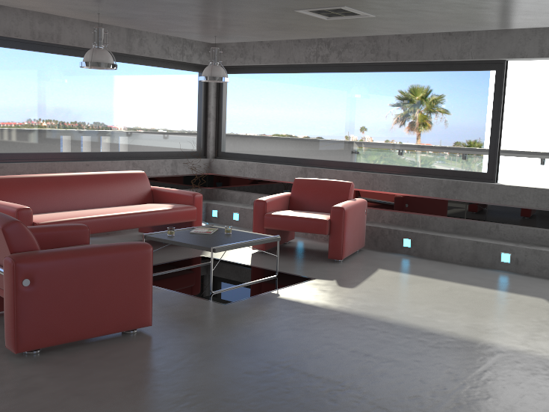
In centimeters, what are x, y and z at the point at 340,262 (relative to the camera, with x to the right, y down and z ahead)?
(77, 67, 773)

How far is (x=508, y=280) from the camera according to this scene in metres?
7.16

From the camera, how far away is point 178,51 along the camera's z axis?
398 inches

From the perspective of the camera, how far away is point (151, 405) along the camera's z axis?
12.1ft

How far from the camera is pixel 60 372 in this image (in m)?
4.10

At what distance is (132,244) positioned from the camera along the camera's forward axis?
4.81 m

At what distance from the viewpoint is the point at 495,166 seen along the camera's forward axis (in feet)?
26.7

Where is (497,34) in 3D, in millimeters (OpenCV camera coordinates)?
(2670, -2053, 7898)

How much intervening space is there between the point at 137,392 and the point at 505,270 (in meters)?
5.18

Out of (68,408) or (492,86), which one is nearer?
(68,408)

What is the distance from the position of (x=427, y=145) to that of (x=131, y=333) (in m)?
5.23

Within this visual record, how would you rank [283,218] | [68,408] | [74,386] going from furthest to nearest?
[283,218] > [74,386] > [68,408]

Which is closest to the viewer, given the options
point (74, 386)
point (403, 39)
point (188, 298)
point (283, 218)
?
point (74, 386)

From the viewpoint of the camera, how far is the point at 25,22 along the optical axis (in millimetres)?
8094

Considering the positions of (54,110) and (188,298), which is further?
(54,110)

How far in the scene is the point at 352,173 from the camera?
9.26 m

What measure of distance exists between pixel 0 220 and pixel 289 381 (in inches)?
85.3

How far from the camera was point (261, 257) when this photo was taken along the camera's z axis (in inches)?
310

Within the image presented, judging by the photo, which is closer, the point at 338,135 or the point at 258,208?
the point at 258,208

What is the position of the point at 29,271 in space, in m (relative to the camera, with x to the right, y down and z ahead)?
(-1.57, 0.42, 4.27)

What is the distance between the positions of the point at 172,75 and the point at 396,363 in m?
6.98

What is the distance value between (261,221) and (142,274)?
3.31 m

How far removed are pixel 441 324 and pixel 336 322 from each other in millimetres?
867
